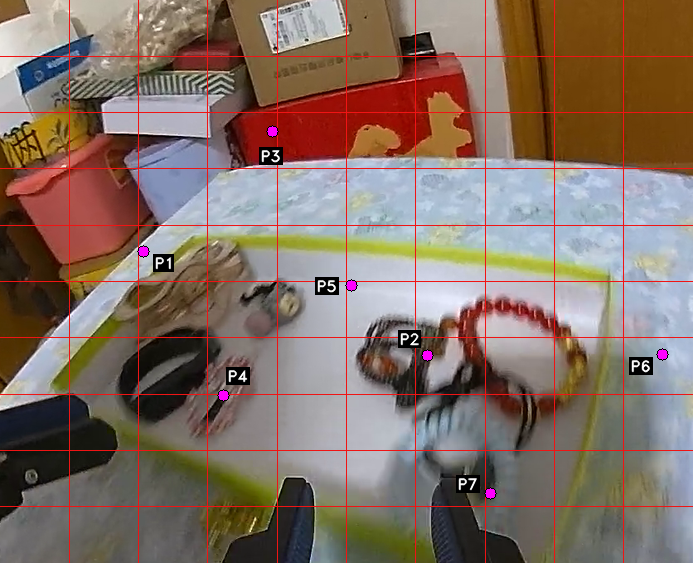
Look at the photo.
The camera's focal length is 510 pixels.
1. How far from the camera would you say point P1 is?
Close to 44.0 centimetres.
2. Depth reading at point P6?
It's 20.9 centimetres away.
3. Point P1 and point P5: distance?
Approximately 23.3 centimetres.
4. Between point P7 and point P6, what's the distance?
Close to 11.4 centimetres.
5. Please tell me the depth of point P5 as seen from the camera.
About 30.3 centimetres from the camera.
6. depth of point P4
25.7 centimetres, roughly.
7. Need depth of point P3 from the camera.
83.4 centimetres from the camera.
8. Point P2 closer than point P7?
no
